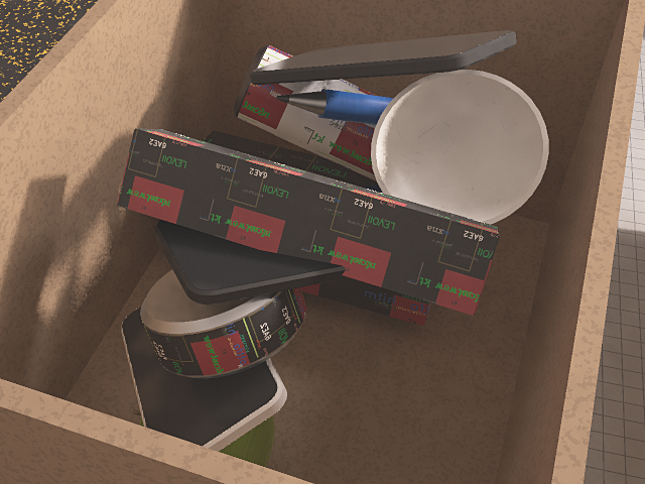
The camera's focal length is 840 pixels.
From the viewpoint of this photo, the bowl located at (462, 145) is 49.1 centimeters away.
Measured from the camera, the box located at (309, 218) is 42.6 centimeters away.
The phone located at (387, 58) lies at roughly 45.5 centimeters from the camera.
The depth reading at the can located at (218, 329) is 40.8 centimeters.
